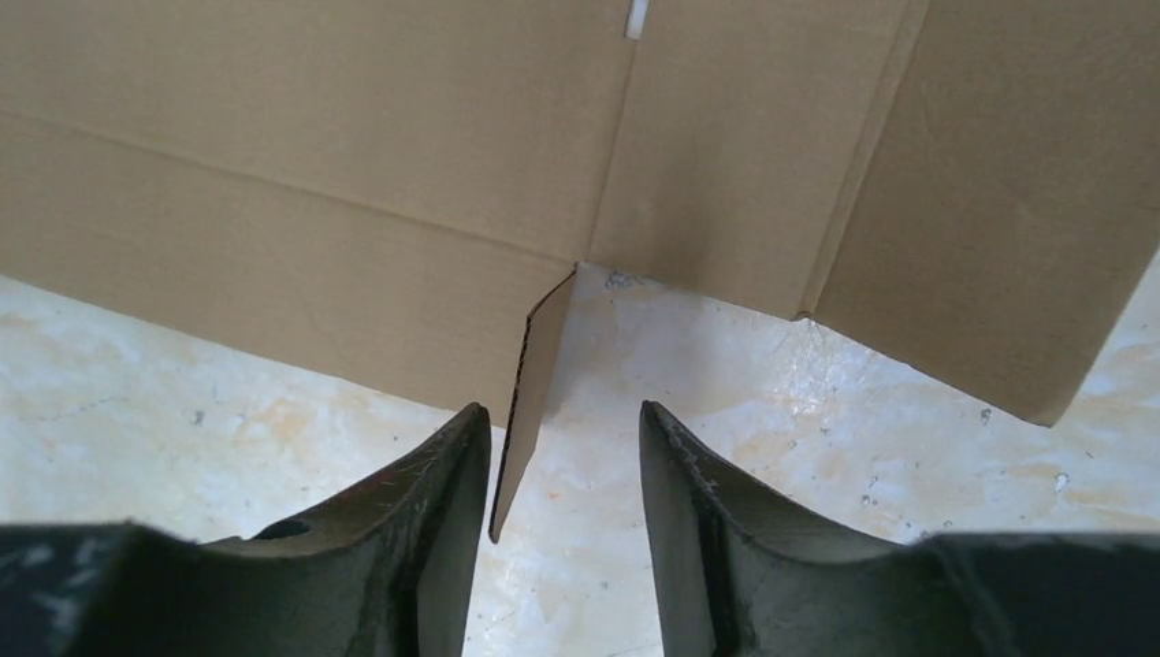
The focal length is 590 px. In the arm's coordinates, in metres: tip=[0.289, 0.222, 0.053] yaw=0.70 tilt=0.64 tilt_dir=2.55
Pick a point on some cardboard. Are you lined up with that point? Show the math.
Cardboard: at (320, 181)
Where the gripper would land if it went straight down: (590, 368)
Gap right in the picture ≈ -0.084 m
Gap up in the picture ≈ 0.055 m
Picture right, in the arm's axes = (cos(yaw), sin(yaw)) = (cos(0.70), sin(0.70)) = (0.765, 0.644)
Picture up, in the arm's axes = (-sin(yaw), cos(yaw)) = (-0.644, 0.765)
Move = gap right · picture right + gap up · picture up = -0.084 · (0.765, 0.644) + 0.055 · (-0.644, 0.765) = (-0.100, -0.012) m
Target = tip + move = (0.289, 0.222) + (-0.100, -0.012) = (0.189, 0.210) m
Length of the move = √((-0.100)² + (-0.012)²) = 0.101 m
Lined up (within 0.02 m)? 0.101 ≥ 0.02, so no
